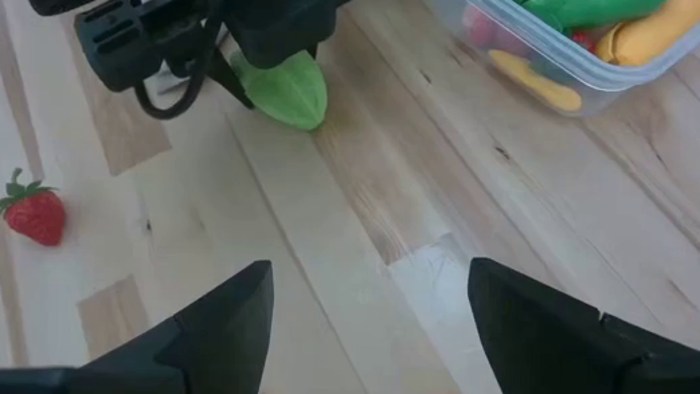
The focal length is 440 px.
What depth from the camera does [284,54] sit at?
213 mm

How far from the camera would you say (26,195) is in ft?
0.858

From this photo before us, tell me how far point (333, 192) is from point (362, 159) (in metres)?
0.030

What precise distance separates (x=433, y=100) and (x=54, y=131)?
27.9cm

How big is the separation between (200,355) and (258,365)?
3.2cm

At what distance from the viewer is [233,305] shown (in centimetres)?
7.8

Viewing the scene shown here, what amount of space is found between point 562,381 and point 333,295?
0.620 ft

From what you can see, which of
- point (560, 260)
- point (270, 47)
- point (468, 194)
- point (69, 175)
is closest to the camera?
point (270, 47)

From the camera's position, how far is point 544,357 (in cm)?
7.6

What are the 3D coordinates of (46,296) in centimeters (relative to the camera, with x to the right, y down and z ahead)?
(-19.0, 6.2, 26.2)

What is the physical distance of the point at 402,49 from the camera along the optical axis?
0.326 metres

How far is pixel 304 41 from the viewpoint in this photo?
211 millimetres

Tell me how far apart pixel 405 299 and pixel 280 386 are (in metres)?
0.084

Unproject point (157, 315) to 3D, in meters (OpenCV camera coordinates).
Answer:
(-0.115, 0.070, 0.253)

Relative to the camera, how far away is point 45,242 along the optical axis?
270mm

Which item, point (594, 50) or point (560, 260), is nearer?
point (560, 260)

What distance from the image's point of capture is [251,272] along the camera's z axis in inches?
3.78

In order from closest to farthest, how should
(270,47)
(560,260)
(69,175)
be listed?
(270,47) < (560,260) < (69,175)

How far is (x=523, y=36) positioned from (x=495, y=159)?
0.245ft

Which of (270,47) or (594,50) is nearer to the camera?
(270,47)

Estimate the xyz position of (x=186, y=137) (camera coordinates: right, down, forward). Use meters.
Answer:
(-0.117, -0.042, 0.305)

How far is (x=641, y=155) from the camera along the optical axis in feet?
0.913

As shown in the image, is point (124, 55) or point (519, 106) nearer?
point (124, 55)
